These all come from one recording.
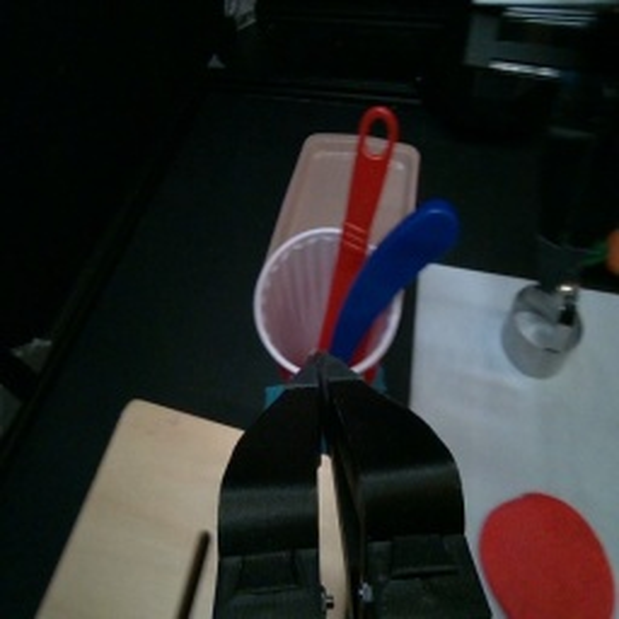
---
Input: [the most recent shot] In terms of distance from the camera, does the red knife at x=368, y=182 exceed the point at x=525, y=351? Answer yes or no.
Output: no
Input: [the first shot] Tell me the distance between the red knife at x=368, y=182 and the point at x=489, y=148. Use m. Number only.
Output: 0.308
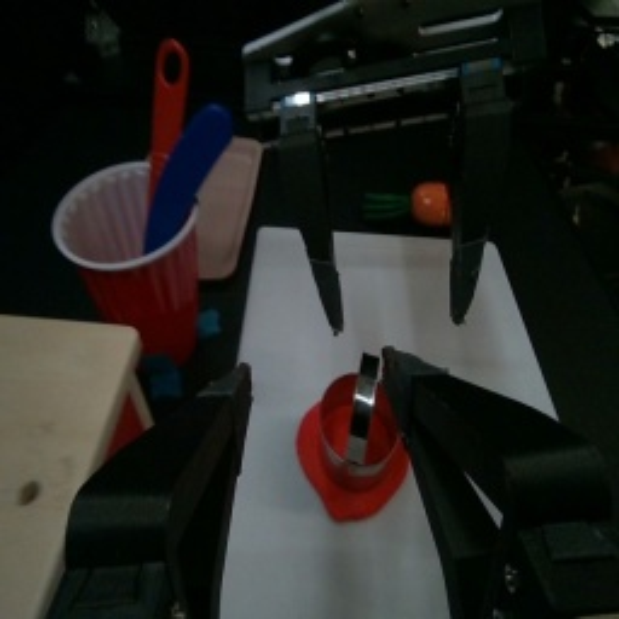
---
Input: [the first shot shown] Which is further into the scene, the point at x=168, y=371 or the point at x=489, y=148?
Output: point at x=489, y=148
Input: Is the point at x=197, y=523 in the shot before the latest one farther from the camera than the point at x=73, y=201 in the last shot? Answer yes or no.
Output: no
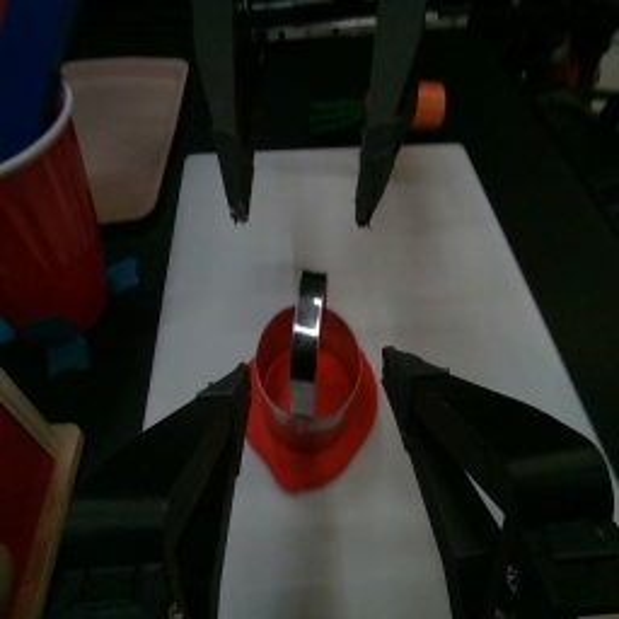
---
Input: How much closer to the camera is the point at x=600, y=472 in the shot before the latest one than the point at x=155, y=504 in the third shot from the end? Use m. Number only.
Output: 0.139
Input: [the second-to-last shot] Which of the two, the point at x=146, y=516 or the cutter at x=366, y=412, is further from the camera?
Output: cutter at x=366, y=412
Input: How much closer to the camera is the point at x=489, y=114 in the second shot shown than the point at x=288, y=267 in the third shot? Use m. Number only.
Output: 0.144
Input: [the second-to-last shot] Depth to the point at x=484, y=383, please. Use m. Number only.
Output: 0.345
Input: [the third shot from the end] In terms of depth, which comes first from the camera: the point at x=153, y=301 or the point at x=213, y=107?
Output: point at x=153, y=301
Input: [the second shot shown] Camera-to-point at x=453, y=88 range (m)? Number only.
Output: 0.181
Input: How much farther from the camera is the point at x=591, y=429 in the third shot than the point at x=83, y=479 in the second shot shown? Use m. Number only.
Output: 0.075
